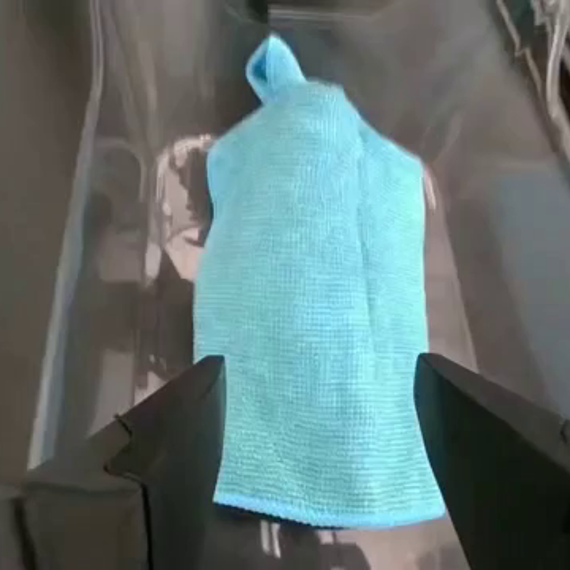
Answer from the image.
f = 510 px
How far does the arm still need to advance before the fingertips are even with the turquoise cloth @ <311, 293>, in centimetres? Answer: 7.3cm
